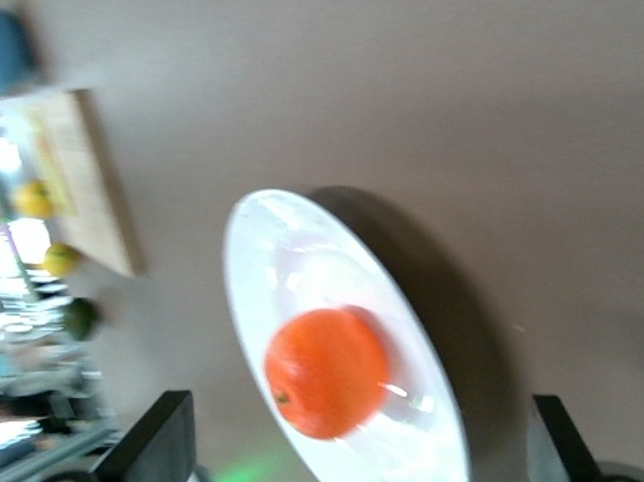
<question>Should the orange @ (327, 373) go down or up in the frame in order to reach the thin white plate @ (398, 470)?</question>
<answer>Down</answer>
<question>Can you tell me whether moving the gripper 30 cm forward would leave its fingertips short of the orange @ (327, 373)?</question>
<answer>No</answer>
<question>Is the orange @ (327, 373) located left of the jaws in this frame?</question>
<answer>Yes</answer>
<question>With a forward move of 29 cm, do the fingertips end up short of where they'd be level with the thin white plate @ (398, 470)?</question>
<answer>No</answer>
